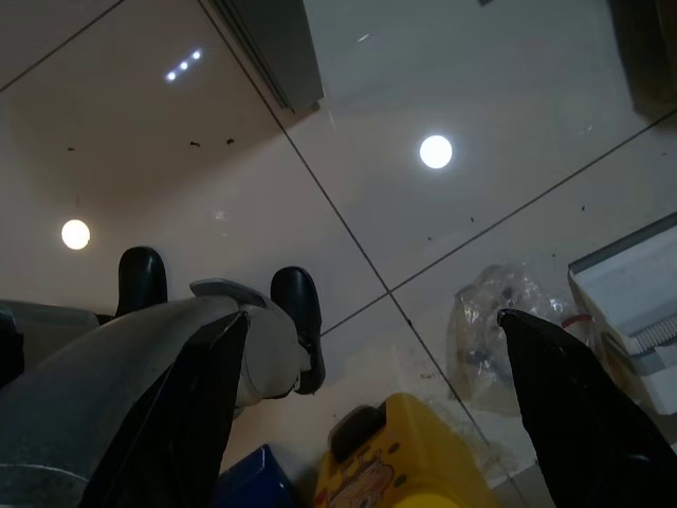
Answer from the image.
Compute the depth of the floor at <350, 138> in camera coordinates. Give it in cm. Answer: 62.7
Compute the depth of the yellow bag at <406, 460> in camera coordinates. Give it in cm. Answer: 45.9
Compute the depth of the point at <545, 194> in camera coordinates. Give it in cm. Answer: 61.6
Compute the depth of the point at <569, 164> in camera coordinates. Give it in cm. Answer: 61.1
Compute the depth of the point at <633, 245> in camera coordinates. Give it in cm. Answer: 57.2
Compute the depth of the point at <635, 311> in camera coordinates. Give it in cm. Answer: 55.9
